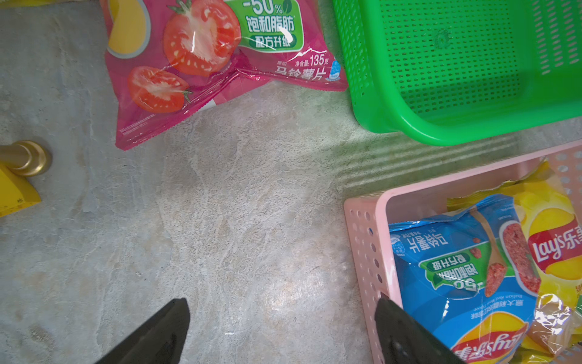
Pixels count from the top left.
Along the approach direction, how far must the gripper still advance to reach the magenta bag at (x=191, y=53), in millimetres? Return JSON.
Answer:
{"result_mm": 102}
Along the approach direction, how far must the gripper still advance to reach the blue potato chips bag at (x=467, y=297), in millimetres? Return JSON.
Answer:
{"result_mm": 62}
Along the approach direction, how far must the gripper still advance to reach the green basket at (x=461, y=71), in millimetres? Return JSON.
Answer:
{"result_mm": 269}
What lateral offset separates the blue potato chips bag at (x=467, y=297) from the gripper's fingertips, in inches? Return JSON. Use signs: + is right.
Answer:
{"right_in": 6.7}
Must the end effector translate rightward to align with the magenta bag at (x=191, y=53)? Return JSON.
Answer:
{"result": false}
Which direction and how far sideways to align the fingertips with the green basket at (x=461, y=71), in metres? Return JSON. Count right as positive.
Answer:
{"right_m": 0.255}
